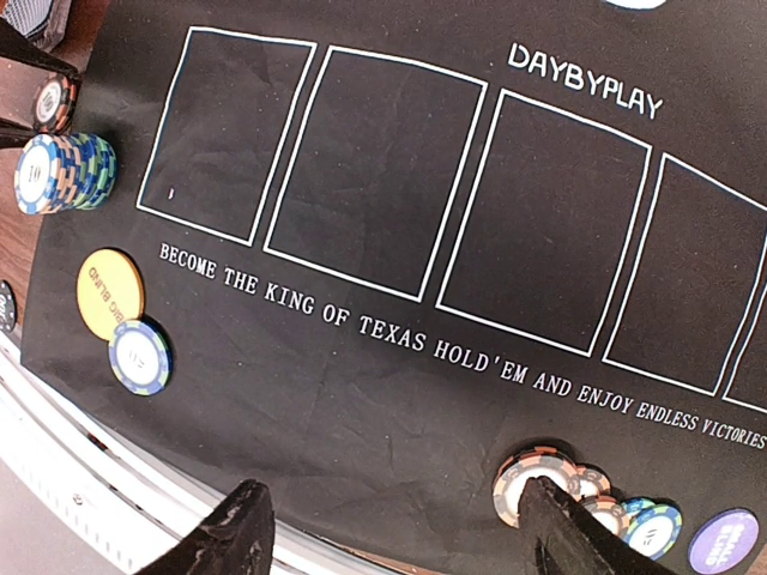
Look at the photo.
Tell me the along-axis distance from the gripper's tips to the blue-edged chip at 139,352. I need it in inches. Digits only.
3.4
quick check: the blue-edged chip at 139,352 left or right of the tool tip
left
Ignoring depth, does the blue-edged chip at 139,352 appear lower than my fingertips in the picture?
no
